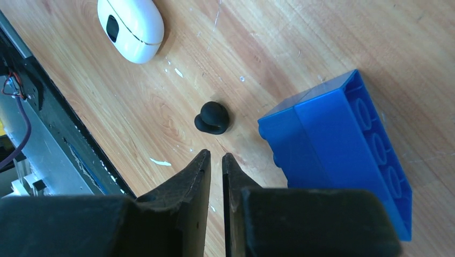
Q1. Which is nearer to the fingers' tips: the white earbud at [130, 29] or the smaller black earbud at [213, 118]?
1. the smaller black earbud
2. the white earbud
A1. 1

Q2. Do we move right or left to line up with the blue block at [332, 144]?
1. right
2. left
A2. 1

